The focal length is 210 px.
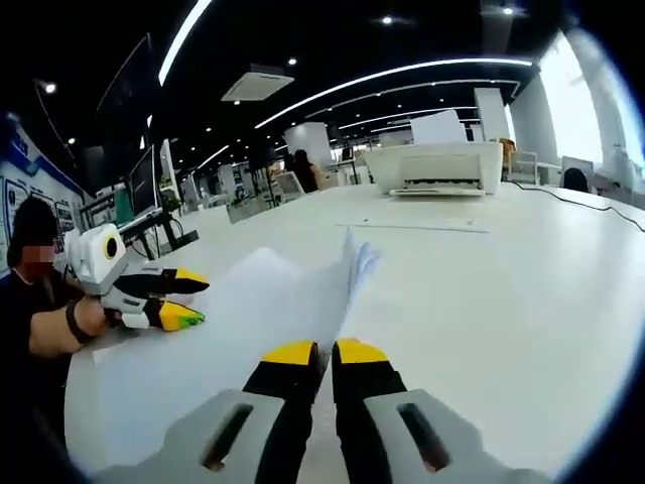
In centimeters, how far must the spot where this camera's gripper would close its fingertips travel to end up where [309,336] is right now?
3.8

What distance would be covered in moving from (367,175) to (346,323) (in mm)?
4462

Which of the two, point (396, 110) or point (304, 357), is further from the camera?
point (396, 110)

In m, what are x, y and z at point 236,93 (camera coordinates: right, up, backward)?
(-1.400, 2.442, -2.557)

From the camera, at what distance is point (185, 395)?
10.1 centimetres

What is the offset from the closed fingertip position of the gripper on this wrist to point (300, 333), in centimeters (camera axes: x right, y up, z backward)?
(-2.9, -1.5, -3.2)

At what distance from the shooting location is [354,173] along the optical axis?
11.652 feet

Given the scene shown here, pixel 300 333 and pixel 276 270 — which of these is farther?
pixel 276 270

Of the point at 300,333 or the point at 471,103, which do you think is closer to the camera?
the point at 300,333

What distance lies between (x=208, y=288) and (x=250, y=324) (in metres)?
0.130

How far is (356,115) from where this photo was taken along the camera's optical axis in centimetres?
532.1

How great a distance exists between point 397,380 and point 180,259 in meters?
0.542

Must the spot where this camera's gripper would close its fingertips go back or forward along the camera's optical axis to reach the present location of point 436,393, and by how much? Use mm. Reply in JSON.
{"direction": "back", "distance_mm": 45}

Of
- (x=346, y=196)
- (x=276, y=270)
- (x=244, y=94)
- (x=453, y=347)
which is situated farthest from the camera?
(x=244, y=94)

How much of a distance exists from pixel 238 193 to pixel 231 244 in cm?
513.7

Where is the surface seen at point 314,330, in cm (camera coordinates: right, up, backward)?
(-0.7, -6.8, -16.0)

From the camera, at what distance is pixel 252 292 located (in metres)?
0.237

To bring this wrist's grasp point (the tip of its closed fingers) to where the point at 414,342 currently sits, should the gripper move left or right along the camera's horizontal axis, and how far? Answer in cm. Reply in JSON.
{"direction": "right", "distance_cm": 5.1}

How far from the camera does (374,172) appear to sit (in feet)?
2.091

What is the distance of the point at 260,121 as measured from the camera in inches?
180.76

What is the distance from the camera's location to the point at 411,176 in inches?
23.49

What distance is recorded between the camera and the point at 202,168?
4871 mm

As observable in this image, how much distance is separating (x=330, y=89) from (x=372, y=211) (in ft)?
14.282

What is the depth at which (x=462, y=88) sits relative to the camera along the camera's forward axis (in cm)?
348.0

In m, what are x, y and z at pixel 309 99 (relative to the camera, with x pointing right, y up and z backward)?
(-0.298, 3.204, -3.866)

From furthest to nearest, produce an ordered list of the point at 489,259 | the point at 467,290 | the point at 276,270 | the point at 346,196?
the point at 346,196 → the point at 276,270 → the point at 489,259 → the point at 467,290

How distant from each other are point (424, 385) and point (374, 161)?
2.035 feet
